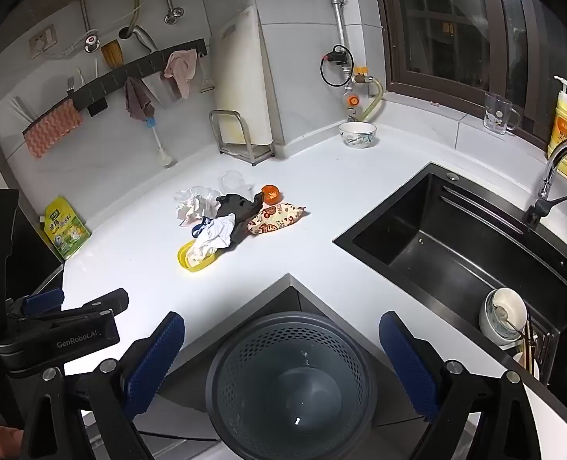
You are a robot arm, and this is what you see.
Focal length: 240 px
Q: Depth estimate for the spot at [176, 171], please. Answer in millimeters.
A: 748 mm, roughly.
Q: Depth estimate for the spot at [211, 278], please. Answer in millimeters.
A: 394 mm, roughly.
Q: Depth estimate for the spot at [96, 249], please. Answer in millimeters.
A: 533 mm, roughly.
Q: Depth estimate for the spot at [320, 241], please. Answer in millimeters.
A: 417 mm, roughly.
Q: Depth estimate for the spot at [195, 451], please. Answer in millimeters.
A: 621 mm, roughly.
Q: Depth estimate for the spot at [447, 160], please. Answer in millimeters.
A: 572 mm, roughly.
